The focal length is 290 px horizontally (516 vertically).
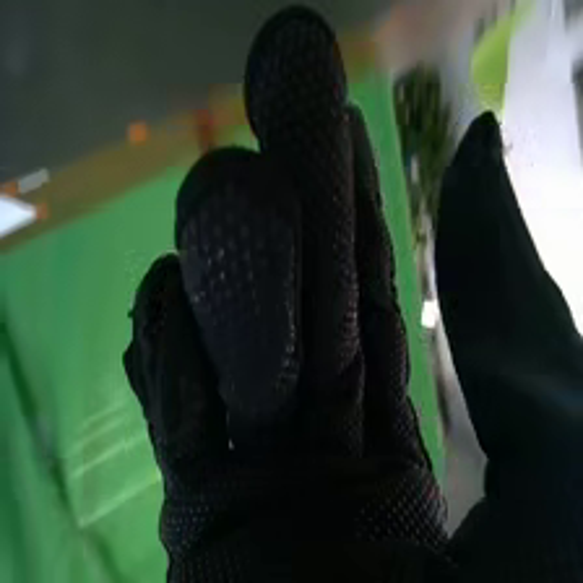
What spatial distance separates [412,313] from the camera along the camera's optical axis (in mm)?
1247

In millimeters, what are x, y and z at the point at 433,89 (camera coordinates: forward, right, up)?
(2359, 1121, 909)

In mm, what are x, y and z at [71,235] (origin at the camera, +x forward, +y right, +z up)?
(1116, -853, 117)

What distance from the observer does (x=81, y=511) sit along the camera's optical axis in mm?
1149

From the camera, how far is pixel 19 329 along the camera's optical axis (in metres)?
1.10

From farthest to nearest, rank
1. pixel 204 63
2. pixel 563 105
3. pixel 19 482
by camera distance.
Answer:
pixel 563 105 → pixel 19 482 → pixel 204 63

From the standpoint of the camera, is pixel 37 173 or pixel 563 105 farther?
pixel 563 105

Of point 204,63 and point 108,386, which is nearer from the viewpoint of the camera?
point 204,63

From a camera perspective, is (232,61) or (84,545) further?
(84,545)

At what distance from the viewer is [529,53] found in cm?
227.3

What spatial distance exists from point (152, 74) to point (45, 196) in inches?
6.16

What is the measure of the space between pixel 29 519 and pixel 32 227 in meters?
1.16

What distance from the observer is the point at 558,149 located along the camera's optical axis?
96.34 inches

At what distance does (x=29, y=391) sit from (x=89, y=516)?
350mm

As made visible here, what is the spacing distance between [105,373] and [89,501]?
0.957ft

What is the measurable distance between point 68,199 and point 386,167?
1.17 meters

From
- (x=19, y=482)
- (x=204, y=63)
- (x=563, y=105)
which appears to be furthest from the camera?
(x=563, y=105)

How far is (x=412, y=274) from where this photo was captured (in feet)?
4.17

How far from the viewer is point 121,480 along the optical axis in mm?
1195

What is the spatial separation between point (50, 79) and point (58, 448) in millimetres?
1267

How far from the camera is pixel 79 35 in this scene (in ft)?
0.59

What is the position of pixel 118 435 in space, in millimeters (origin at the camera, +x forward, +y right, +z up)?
(1184, -714, -334)

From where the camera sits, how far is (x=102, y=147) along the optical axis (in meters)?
0.29
